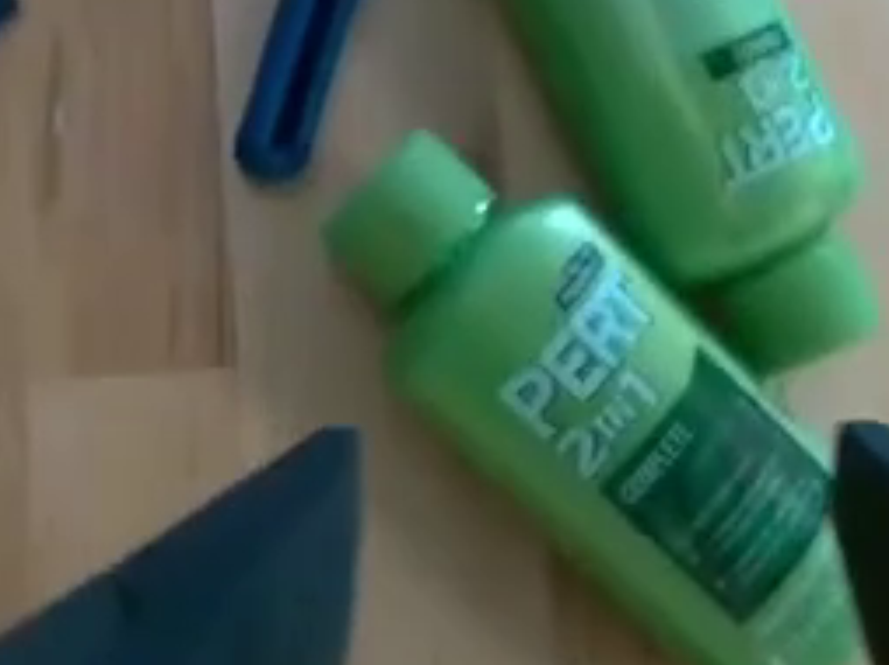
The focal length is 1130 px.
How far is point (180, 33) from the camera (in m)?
0.17
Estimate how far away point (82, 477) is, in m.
0.16
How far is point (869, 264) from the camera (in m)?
0.19
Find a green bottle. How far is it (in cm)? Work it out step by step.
Location: (551, 358)
Edges: (371, 179), (849, 656)
Span in pixels = sqrt((849 - 371)^2 + (656 - 179)^2) = 675 px
Real span ≈ 9.3 cm
Depth = focal length * real span / span in pixels = 1130 * 9.3 / 675 = 15.6 cm
